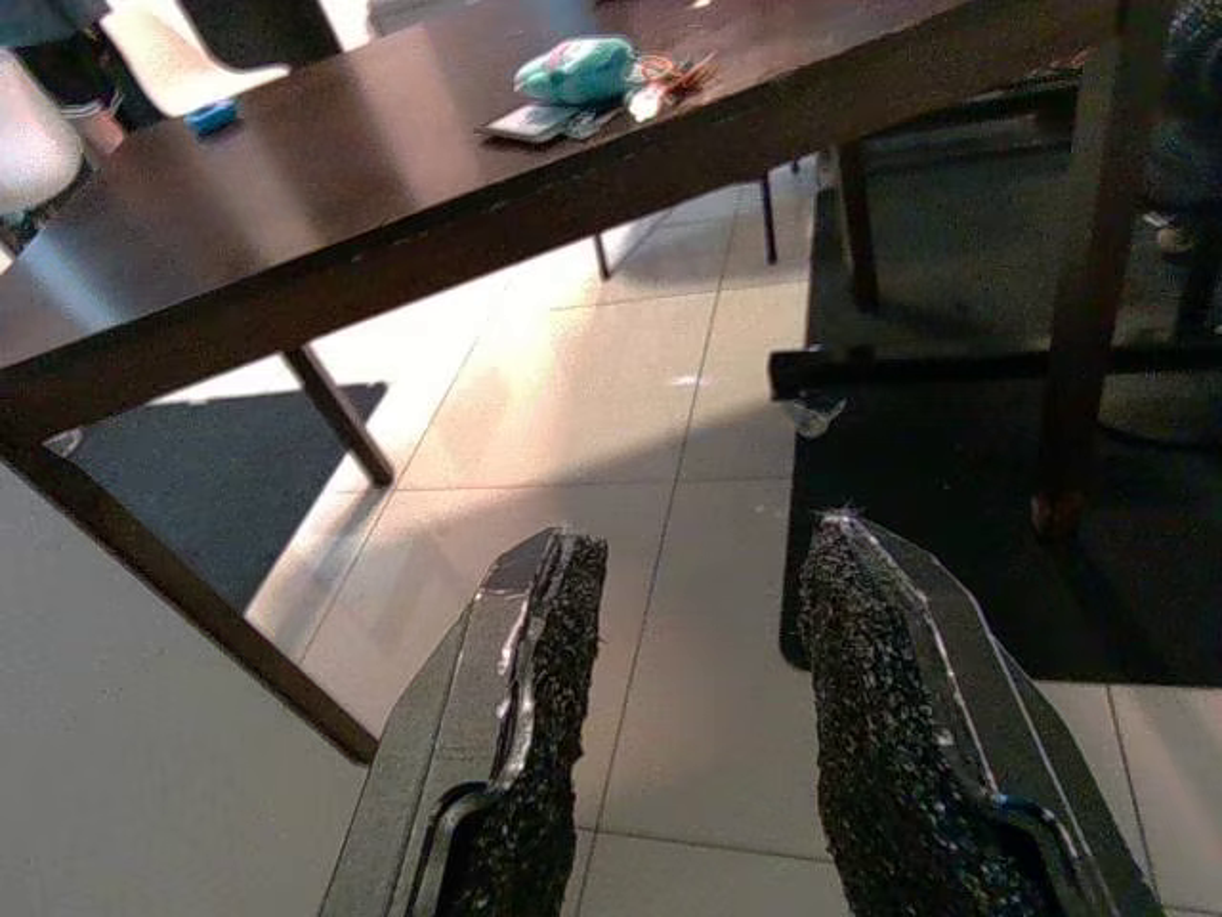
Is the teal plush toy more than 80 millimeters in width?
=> No.
